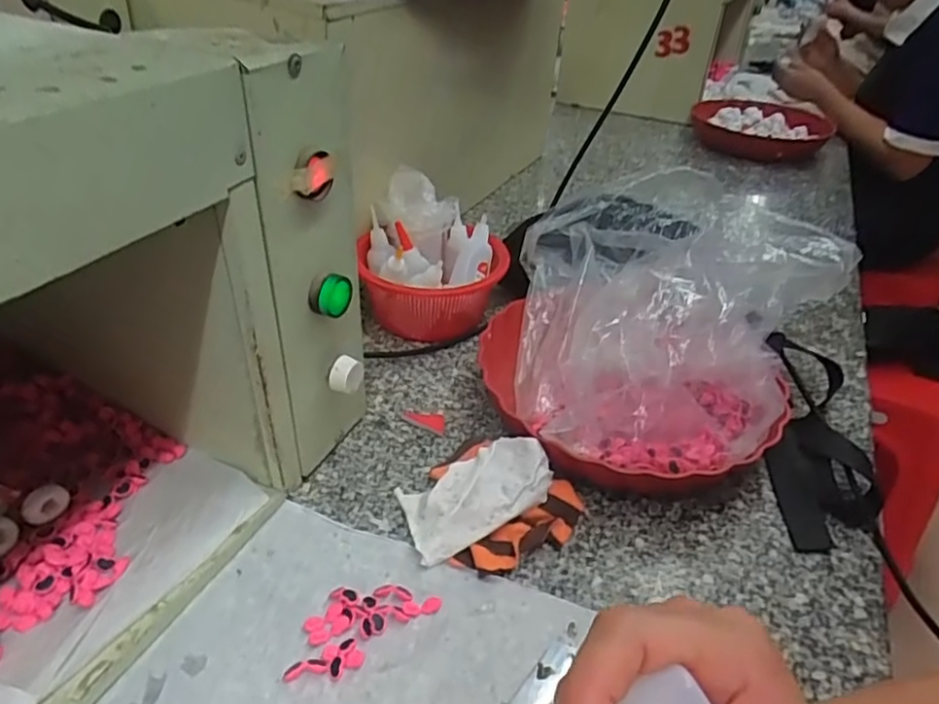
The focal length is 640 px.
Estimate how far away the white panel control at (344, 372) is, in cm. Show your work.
Edge pixels: (346, 354), (346, 394)
Real size ≈ 2.8 cm
Size in pixels = 394 − 354 = 40 px
Depth = focal length × real size ÷ size in pixels = 640 × 2.8 ÷ 40 = 44.8 cm
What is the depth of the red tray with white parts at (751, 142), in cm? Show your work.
Edge pixels: (690, 114), (833, 135)
Real size ≈ 25.9 cm
Size in pixels = √((833 − 690)² + (135 − 114)²) = 145 px
Depth = focal length × real size ÷ size in pixels = 640 × 25.9 ÷ 145 = 114.3 cm
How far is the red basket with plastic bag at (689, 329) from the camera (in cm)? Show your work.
Edge pixels: (709, 173), (576, 476)
Real size ≈ 29.3 cm
Size in pixels = √((709 − 576)² + (476 − 173)²) = 331 px
Depth = focal length × real size ÷ size in pixels = 640 × 29.3 ÷ 331 = 56.7 cm
